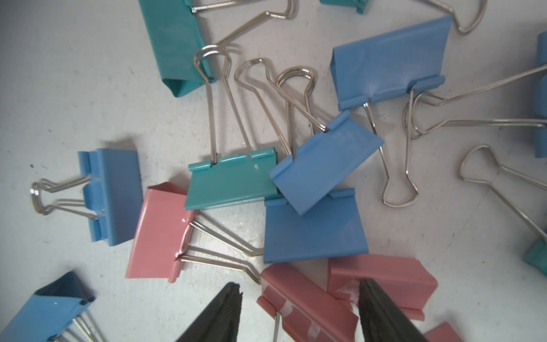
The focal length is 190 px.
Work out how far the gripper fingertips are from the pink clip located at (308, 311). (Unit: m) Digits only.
0.010
